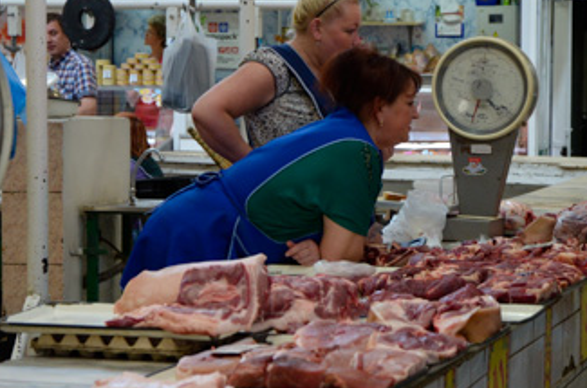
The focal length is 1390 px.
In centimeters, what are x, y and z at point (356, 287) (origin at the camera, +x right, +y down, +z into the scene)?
(16, 24, 347)

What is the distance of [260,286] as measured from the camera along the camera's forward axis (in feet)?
10.0

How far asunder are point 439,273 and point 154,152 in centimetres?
509

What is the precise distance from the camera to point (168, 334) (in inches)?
111

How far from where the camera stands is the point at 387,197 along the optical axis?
7495mm

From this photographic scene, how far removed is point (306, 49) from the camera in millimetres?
4687

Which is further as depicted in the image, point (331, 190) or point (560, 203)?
point (560, 203)

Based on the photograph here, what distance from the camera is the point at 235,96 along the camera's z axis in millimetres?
4601

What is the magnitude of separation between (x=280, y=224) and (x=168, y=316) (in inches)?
42.0

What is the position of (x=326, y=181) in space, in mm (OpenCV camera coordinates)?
(88, -34, 3757)

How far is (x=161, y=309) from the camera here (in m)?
2.93

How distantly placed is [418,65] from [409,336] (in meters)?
9.96

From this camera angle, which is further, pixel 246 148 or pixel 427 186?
pixel 427 186

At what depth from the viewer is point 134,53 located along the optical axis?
13349mm

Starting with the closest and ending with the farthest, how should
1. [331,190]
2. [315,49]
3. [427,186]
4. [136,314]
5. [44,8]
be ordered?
[136,314] < [331,190] < [315,49] < [44,8] < [427,186]

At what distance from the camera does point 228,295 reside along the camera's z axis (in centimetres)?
303

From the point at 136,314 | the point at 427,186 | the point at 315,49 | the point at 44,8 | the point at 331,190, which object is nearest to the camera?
the point at 136,314

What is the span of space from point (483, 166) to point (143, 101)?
7.17m

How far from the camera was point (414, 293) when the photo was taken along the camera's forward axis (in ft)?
11.2

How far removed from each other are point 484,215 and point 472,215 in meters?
0.05

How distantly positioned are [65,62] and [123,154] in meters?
1.51

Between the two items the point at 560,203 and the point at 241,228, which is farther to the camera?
the point at 560,203

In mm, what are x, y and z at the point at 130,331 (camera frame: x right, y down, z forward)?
(-329, 278, 2835)
